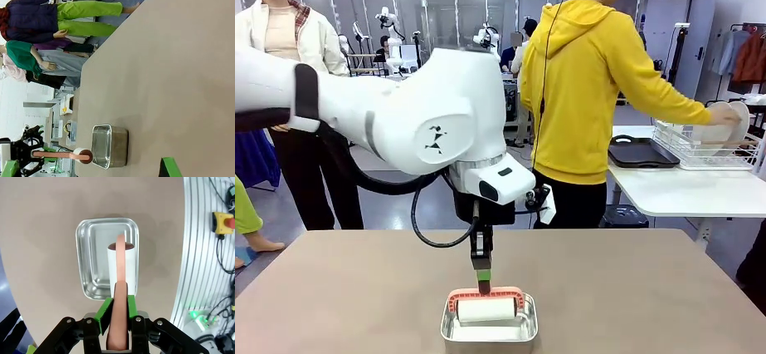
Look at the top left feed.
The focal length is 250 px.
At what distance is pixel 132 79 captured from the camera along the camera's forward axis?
2.338ft

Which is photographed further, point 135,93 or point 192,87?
point 135,93

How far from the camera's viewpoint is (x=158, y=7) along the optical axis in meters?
0.613

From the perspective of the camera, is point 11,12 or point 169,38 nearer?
point 169,38

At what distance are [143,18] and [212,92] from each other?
0.364 meters

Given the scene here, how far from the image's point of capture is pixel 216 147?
1.220 feet

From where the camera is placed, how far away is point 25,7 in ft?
8.150

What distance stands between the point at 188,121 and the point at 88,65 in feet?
2.723

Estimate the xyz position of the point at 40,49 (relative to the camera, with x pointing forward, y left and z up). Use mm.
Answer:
(2722, 876, 452)

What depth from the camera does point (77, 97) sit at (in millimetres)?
2373

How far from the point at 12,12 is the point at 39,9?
0.296 meters

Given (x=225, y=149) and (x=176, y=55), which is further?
(x=176, y=55)

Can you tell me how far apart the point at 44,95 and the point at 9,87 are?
0.658m

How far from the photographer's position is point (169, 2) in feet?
1.841

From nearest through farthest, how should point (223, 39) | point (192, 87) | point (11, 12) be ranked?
point (223, 39) → point (192, 87) → point (11, 12)

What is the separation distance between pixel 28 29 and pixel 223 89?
2.524 m

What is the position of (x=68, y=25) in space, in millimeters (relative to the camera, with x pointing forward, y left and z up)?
(2742, 553, 723)

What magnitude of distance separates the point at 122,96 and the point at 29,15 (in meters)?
2.153

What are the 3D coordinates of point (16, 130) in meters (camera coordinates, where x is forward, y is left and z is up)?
(4.067, 1.784, -0.740)

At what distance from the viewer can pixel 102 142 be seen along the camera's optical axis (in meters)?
0.818

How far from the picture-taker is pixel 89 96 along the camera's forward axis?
1.125m

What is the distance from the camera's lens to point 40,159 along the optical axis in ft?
2.143

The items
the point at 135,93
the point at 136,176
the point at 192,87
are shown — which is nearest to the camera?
the point at 192,87
